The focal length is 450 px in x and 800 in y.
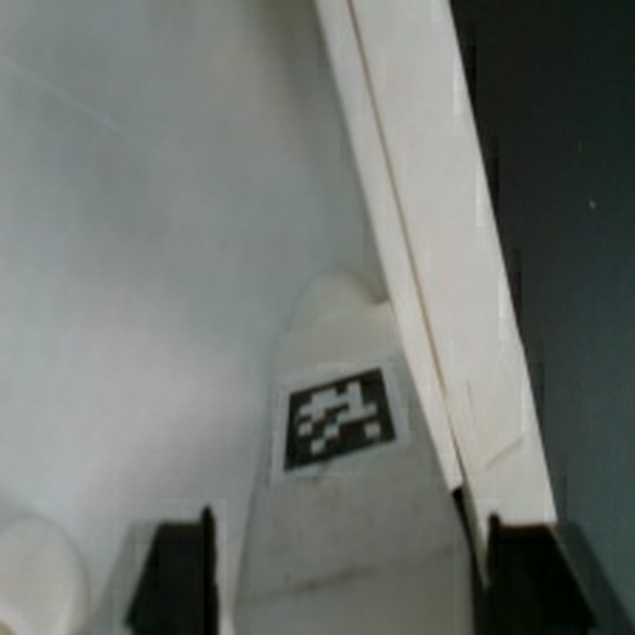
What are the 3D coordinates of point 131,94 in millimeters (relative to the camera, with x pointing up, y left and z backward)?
(36, 55, -131)

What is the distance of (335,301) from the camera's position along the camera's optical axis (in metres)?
0.134

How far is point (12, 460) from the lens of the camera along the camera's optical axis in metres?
0.150

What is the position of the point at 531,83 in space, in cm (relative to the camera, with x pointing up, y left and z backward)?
(3.9, -6.3, -13.6)

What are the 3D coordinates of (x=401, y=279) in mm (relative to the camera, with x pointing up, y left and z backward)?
(5, -20, -115)

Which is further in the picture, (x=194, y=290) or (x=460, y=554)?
(x=194, y=290)

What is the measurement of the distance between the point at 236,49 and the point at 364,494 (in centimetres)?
8.8

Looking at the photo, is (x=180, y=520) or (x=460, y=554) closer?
(x=460, y=554)

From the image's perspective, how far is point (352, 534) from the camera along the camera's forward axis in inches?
2.59

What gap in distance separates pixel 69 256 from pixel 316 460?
0.104m

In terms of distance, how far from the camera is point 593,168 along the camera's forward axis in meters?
0.141

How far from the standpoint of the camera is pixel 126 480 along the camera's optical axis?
15.2 centimetres

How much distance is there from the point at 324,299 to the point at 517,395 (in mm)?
56

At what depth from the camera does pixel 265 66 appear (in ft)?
0.426

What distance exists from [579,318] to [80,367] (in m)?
0.163

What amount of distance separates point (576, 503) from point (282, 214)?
119mm

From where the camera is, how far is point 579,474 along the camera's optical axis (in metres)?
0.159

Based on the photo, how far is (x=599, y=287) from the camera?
148 mm

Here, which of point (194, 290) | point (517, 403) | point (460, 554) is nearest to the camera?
point (460, 554)

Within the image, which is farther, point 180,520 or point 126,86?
point 180,520

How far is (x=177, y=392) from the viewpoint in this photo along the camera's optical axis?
0.147 metres

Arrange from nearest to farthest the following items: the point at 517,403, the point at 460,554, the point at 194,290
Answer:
the point at 460,554 → the point at 517,403 → the point at 194,290

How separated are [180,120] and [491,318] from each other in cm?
9.3
